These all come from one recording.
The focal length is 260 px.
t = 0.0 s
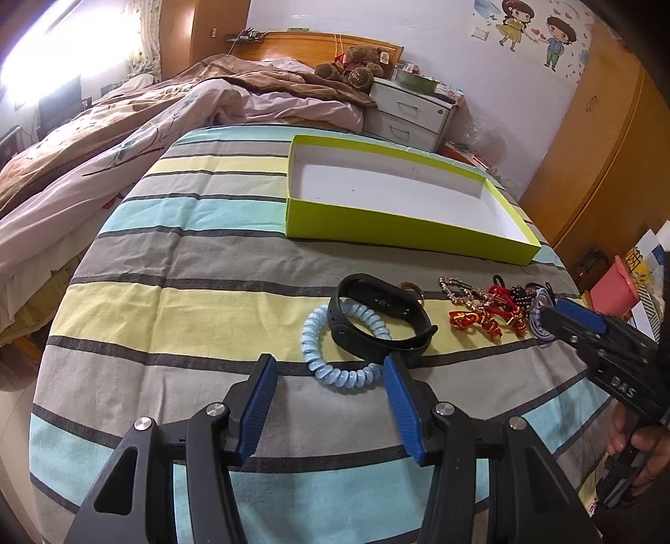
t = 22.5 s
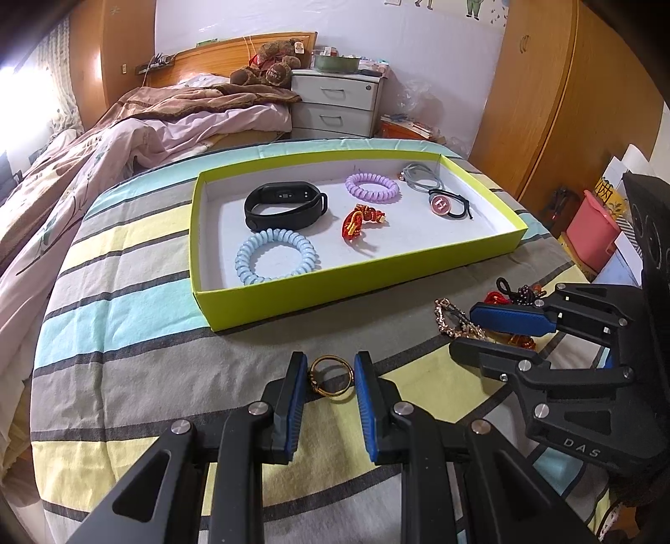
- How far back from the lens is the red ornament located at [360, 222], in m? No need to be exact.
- It's 0.19 meters away.
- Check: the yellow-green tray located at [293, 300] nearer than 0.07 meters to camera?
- no
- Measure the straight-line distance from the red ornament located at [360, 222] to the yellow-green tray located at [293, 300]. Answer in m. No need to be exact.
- Around 0.09 meters, point to point.
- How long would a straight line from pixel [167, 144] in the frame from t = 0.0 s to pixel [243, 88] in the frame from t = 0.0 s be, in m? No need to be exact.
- The distance is about 0.41 meters.
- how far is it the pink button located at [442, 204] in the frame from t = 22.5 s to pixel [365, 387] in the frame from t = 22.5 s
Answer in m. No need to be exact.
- My estimate is 0.20 meters.
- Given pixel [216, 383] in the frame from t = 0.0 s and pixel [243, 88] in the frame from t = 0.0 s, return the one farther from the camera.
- Pixel [243, 88] in the frame from t = 0.0 s, it's more distant.
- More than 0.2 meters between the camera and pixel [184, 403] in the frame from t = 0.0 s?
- no
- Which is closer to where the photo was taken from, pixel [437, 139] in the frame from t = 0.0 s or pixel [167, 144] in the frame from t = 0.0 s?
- Pixel [167, 144] in the frame from t = 0.0 s.
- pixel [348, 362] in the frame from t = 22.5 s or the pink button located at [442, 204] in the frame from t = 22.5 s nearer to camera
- Pixel [348, 362] in the frame from t = 22.5 s is nearer the lens.
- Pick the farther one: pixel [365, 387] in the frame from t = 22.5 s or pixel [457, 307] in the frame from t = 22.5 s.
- The farther one is pixel [457, 307] in the frame from t = 22.5 s.
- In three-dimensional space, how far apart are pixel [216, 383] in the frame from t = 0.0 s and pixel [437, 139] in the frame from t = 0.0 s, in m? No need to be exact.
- approx 1.30 meters
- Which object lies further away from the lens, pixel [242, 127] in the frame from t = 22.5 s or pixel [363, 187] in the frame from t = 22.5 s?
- Pixel [242, 127] in the frame from t = 22.5 s is farther.
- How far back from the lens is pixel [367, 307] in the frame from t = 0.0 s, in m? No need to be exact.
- The camera is 0.16 meters from pixel [367, 307] in the frame from t = 0.0 s.
